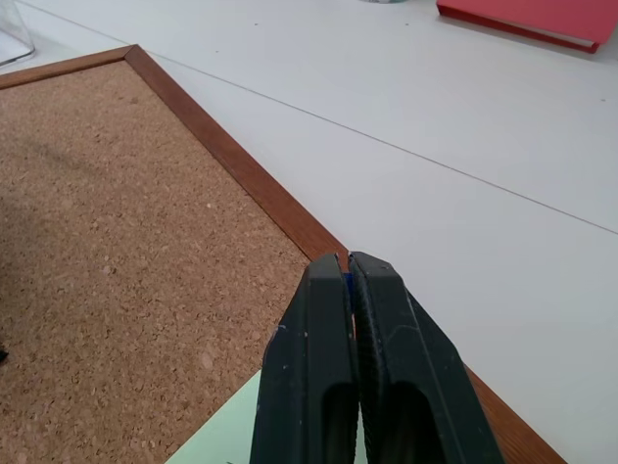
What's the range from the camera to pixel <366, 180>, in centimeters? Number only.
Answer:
23.5
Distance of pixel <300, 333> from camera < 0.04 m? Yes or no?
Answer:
no
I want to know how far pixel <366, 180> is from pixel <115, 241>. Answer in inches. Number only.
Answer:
5.7
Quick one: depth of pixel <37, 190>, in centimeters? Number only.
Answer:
20.5
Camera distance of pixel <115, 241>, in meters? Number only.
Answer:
0.185
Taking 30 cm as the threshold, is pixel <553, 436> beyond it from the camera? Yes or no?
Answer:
no
